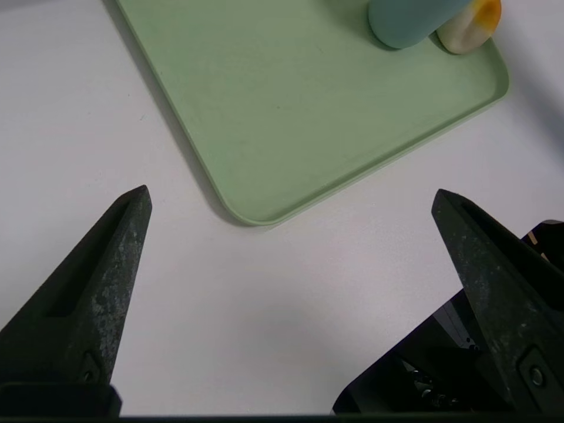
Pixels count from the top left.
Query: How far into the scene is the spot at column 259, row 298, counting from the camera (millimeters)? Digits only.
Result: 287
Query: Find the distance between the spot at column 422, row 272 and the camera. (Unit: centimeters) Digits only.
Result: 35.2
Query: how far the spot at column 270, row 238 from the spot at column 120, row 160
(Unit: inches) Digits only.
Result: 5.0
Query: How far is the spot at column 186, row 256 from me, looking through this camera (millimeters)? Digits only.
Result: 272
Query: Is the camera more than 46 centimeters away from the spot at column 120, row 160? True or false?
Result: false
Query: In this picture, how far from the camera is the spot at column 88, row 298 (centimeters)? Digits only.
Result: 7.6
